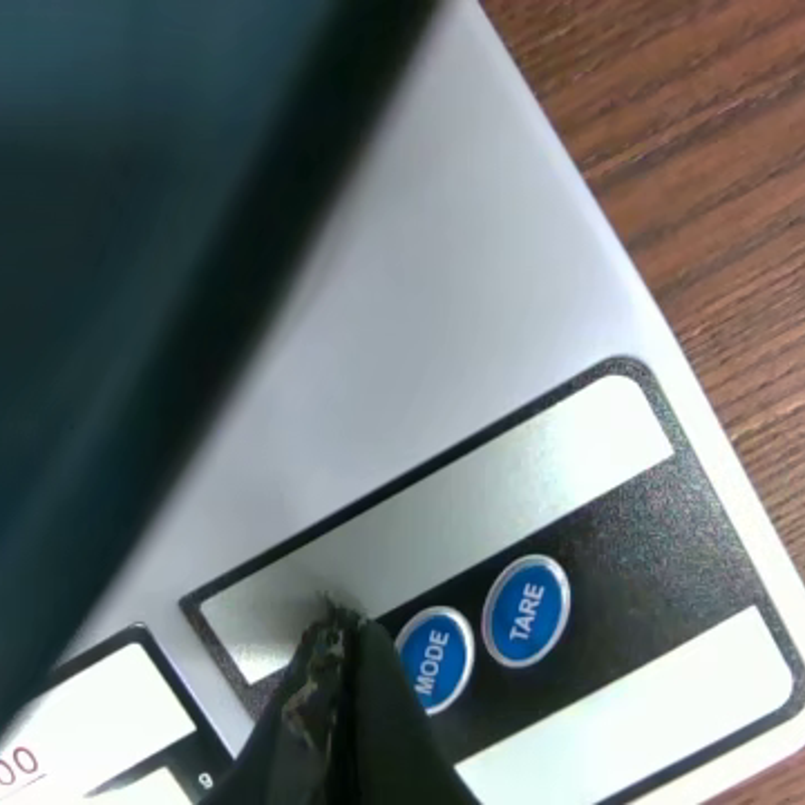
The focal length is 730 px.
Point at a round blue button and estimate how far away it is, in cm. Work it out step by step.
Position in the image: (526, 604)
Edge pixels: (512, 667), (540, 556)
Size in pixels = √((540 - 512)² + (667 - 556)²) = 114 px
Actual size ≈ 1.6 cm
Depth = focal length × actual size / size in pixels = 730 × 1.6 / 114 = 10.2 cm
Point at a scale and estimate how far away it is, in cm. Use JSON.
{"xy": [466, 472], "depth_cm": 9.5}
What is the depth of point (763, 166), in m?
0.113
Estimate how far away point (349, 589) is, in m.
0.097
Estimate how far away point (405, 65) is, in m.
0.094
